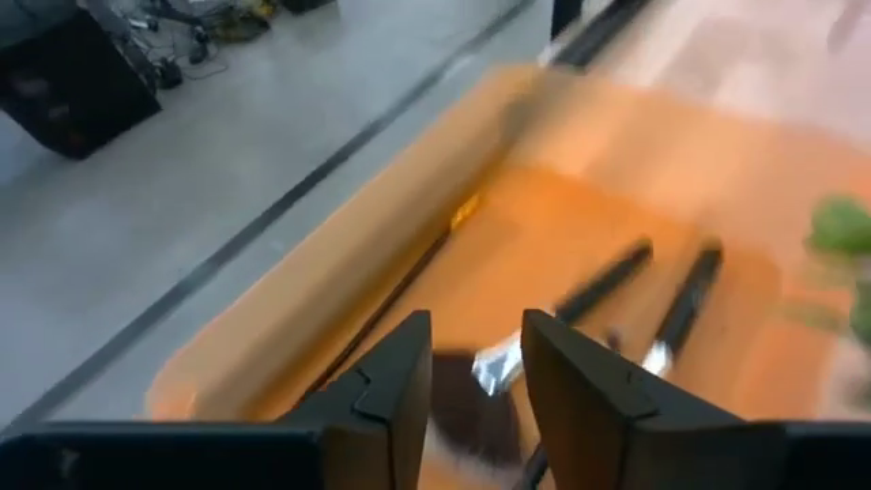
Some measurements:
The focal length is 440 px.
Does shifting the gripper rightward move it away from the silver ferrule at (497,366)? Answer: No
Please state how far the silver ferrule at (497,366) has to travel left/right, up/down and forward/back, in directions relative to the camera, to get to the dark-handled brush at (472,429). Answer: Left 1.3cm, down 2.2cm and back 1.8cm
